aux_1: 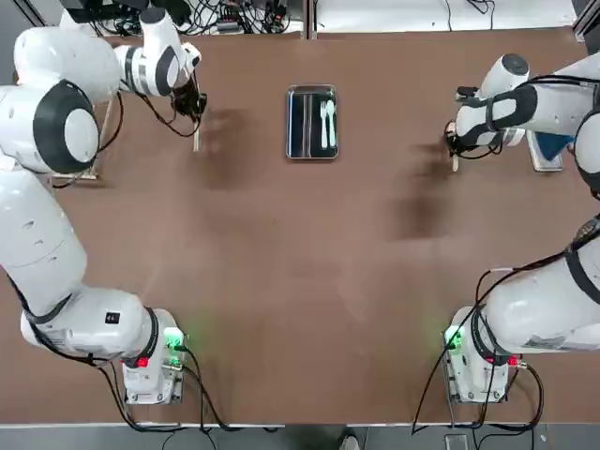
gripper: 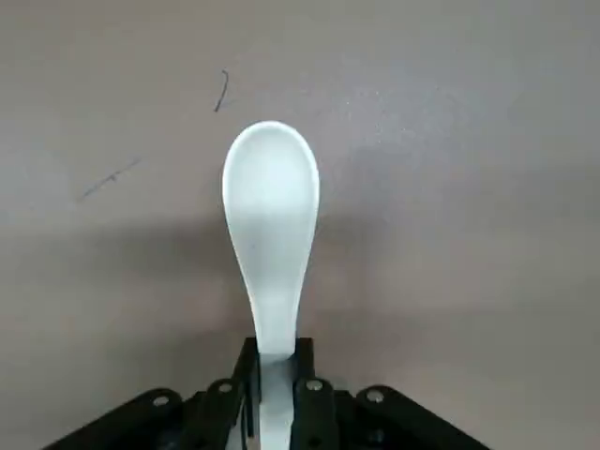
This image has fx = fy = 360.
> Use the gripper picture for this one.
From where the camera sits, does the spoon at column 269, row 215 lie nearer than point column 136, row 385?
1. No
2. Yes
2.
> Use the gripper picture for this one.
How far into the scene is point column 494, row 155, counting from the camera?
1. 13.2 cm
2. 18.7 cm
2.
